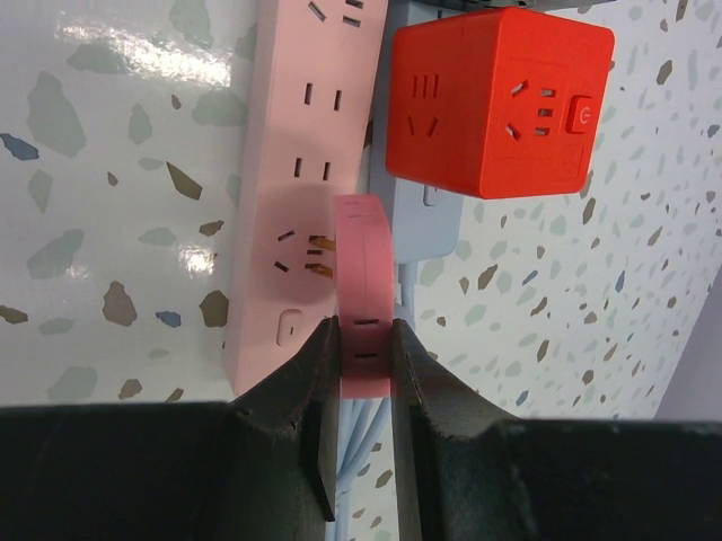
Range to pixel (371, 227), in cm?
12.8 cm.
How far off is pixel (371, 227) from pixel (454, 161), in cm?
4.9 cm.
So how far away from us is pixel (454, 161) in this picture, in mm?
157 mm.
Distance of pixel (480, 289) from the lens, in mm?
302 mm.
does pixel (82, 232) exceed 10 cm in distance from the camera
Yes.
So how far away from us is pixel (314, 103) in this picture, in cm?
16.6 cm.
